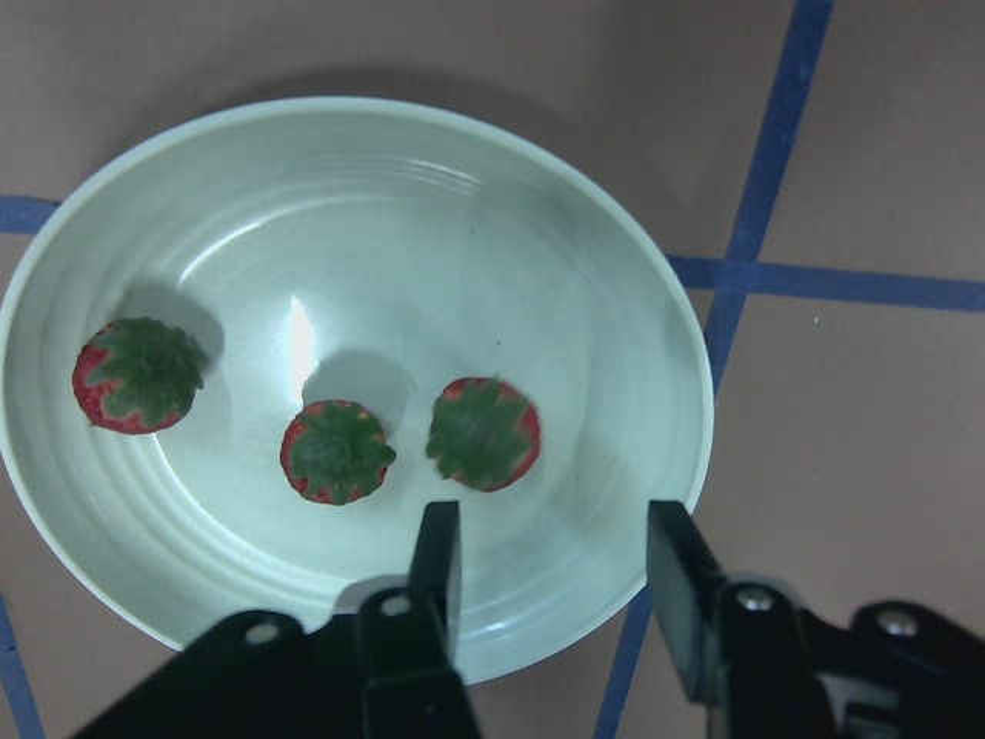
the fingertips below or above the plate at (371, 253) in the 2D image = Below.
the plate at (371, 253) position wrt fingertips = Left by 4.8 cm / up by 6.1 cm / forward by 4.5 cm.
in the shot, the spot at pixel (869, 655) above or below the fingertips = Below.
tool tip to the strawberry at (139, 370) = 11.3 cm.
